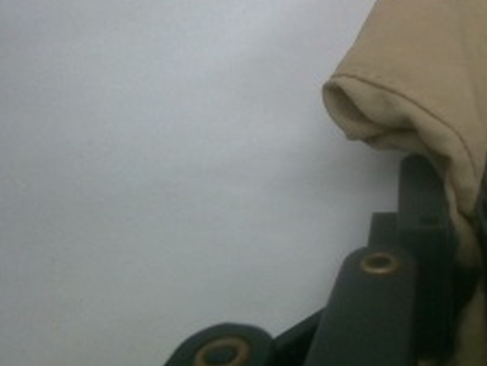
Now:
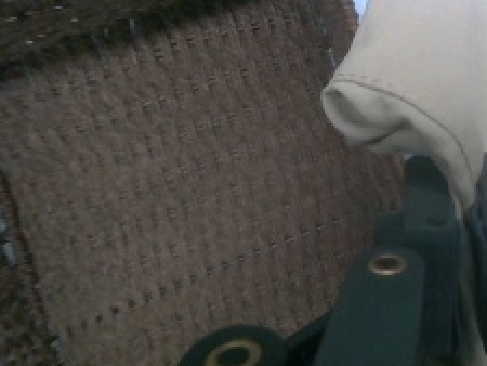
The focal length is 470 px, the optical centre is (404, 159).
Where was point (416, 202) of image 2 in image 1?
on the gripper
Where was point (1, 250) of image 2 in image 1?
out of view
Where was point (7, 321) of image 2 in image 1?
out of view
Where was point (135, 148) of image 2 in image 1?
out of view
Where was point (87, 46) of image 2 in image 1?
out of view
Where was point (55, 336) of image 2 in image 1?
out of view
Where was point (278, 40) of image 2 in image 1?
out of view
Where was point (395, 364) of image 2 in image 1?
on the gripper
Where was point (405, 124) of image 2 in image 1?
moved
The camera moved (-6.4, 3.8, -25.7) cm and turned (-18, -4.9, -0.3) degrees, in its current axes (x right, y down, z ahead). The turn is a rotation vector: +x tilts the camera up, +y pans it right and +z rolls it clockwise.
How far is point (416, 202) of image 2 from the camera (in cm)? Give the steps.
Match in image 1: it moves with the camera, so can't triangulate
Depth ≈ 8.9 cm
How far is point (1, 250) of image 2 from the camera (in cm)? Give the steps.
Match in image 1: out of view, so can't triangulate
Depth ≈ 30.0 cm
